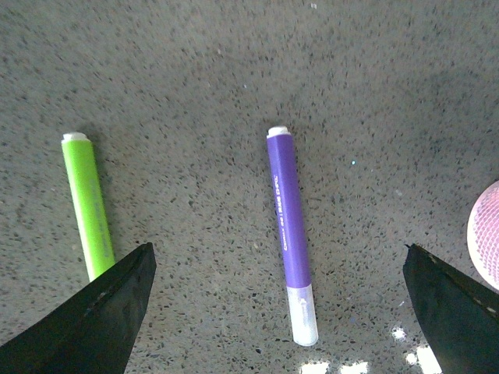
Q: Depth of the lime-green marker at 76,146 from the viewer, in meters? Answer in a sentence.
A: The distance from the camera to the lime-green marker at 76,146 is 0.18 m.
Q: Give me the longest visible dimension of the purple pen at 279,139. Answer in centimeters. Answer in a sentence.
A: Based on the photo, the length of the purple pen at 279,139 is estimated at 13 cm.
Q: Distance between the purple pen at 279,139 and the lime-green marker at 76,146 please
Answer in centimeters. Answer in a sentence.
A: The straight-line distance between the purple pen at 279,139 and the lime-green marker at 76,146 is 12 cm.
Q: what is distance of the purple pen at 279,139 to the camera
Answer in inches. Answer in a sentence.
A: The range from the camera to the purple pen at 279,139 is 7 in.
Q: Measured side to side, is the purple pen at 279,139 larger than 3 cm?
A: Nope
